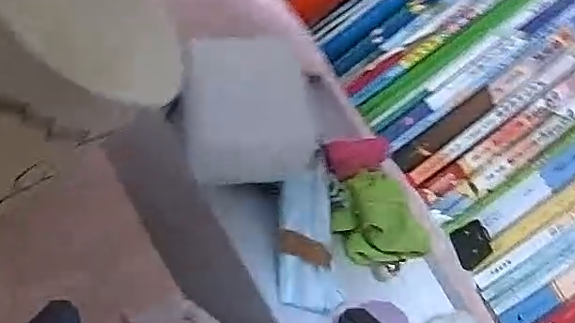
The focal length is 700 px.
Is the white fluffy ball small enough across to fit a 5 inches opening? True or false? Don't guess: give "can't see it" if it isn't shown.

can't see it

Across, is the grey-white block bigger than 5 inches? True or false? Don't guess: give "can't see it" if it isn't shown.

False.

